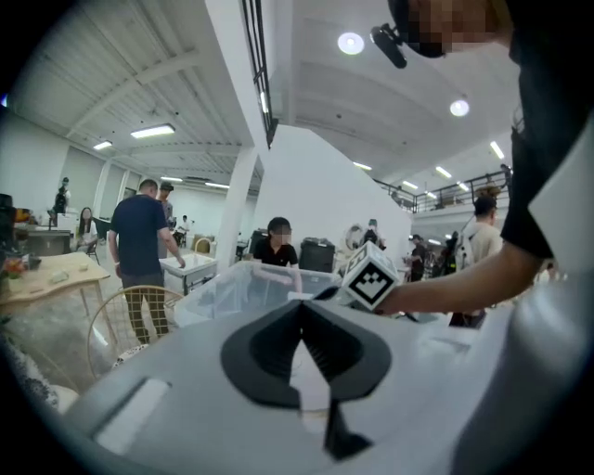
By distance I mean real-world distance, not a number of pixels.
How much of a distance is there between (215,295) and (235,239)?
1.923 meters

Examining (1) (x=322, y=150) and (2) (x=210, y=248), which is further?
(2) (x=210, y=248)

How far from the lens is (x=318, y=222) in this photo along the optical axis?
299.8cm

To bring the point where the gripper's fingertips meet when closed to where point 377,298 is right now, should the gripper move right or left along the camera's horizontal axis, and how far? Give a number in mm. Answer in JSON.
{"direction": "right", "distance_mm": 111}

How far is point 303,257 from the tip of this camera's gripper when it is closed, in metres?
2.207

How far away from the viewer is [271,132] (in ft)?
10.373

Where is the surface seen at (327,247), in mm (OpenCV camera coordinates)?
(478, 262, 2281)

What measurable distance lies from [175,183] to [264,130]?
5.014 metres

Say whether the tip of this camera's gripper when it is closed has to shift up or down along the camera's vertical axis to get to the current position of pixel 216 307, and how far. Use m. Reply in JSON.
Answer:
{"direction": "down", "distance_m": 0.140}

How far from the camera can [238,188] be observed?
2.006 meters

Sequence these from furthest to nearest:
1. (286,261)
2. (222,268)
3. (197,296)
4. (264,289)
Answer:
(222,268) → (286,261) → (264,289) → (197,296)

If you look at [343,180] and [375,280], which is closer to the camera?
[375,280]

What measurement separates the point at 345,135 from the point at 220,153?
5189 mm

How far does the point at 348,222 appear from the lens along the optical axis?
10.203 feet

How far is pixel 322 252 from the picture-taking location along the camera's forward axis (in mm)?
2263

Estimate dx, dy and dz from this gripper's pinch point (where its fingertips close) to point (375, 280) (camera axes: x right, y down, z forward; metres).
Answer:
(0.105, 0.019, 0.074)

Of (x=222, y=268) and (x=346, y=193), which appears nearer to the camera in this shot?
(x=222, y=268)

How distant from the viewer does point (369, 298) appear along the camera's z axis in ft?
0.609

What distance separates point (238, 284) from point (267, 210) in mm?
2525

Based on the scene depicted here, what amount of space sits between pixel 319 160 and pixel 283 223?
244.1 centimetres

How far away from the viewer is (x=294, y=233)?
2912 millimetres

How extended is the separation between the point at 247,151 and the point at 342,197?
7.157ft

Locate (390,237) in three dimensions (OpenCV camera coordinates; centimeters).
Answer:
(240.4, 17.2, 328.3)

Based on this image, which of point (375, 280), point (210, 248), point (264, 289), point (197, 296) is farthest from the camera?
point (210, 248)

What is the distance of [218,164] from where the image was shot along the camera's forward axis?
3.333m

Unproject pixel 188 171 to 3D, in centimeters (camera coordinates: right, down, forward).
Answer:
(-362.0, -199.9, 373.4)

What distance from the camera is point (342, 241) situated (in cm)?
306.9
